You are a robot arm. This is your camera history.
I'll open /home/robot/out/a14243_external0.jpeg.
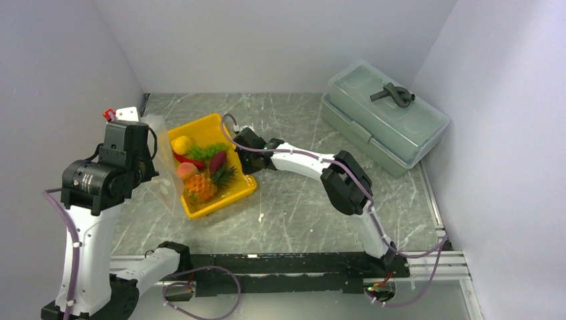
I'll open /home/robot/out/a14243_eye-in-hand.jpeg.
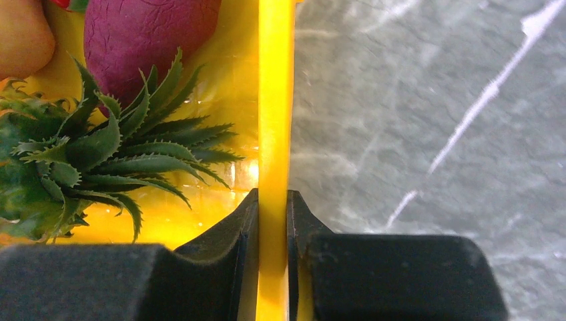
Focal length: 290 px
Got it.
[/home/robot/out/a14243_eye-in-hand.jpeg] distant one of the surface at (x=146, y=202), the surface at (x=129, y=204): The surface at (x=146, y=202).
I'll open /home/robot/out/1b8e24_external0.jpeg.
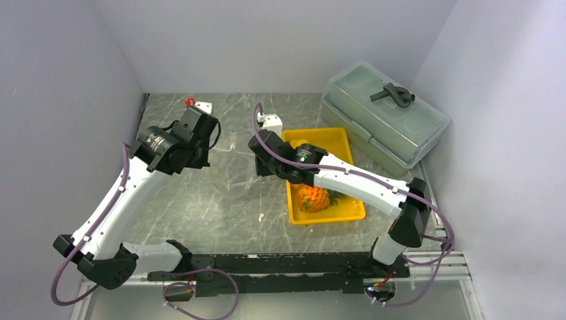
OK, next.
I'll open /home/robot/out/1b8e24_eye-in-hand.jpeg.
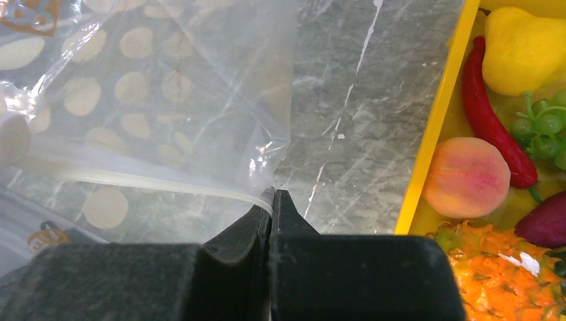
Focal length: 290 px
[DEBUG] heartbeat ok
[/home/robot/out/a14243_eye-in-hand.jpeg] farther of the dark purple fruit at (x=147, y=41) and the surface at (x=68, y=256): The dark purple fruit at (x=147, y=41).
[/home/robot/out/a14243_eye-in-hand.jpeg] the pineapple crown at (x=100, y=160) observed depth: 13.6 cm.
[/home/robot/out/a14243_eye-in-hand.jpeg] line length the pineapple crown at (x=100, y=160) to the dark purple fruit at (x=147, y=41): 6.0 cm.
